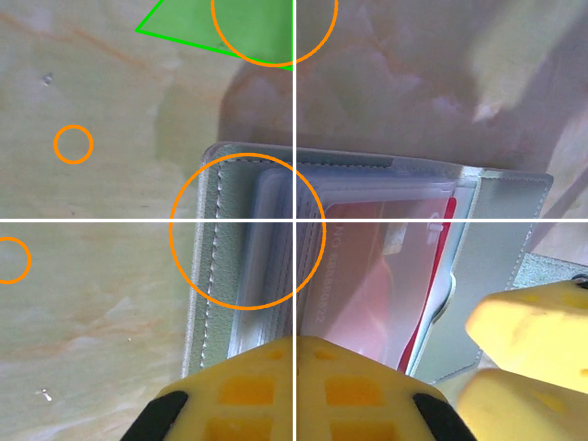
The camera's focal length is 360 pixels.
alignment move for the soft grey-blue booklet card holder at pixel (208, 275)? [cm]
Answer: left 2.1 cm, then up 2.1 cm
